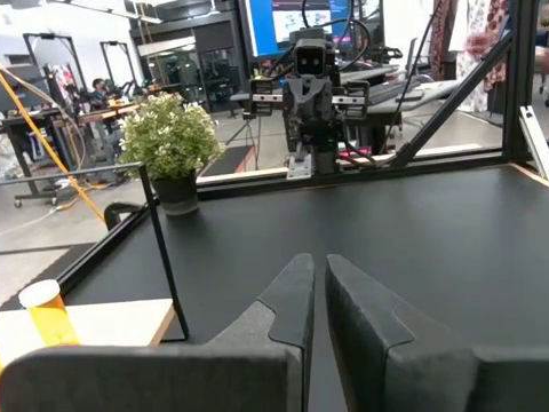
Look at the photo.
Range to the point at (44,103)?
425 centimetres
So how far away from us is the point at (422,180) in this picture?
68 centimetres
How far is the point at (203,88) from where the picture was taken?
487 centimetres
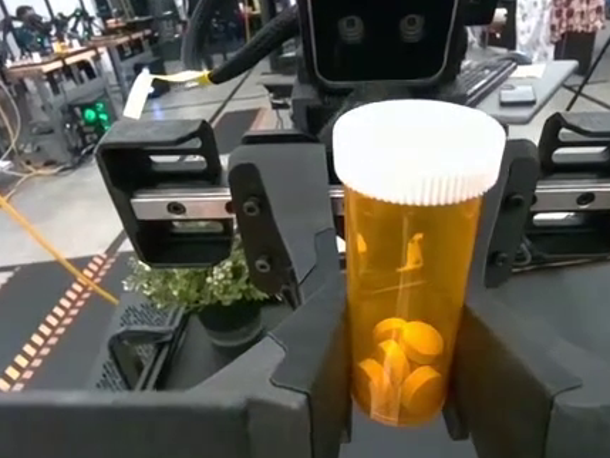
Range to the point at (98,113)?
446 centimetres
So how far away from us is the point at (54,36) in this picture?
481 centimetres
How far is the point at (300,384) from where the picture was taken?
6 centimetres
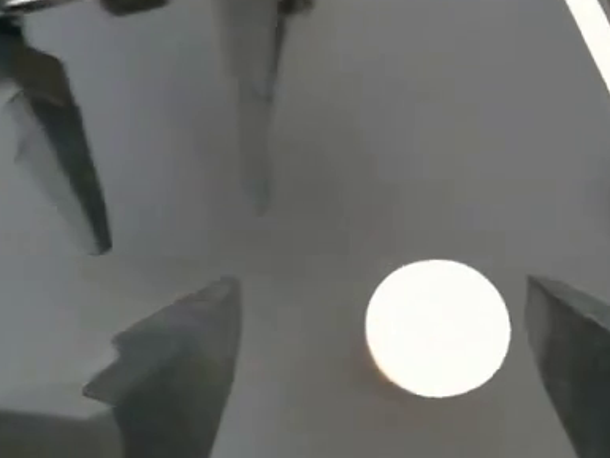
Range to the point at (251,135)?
16 centimetres
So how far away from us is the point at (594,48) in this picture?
28 centimetres
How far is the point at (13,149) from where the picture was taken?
28 centimetres
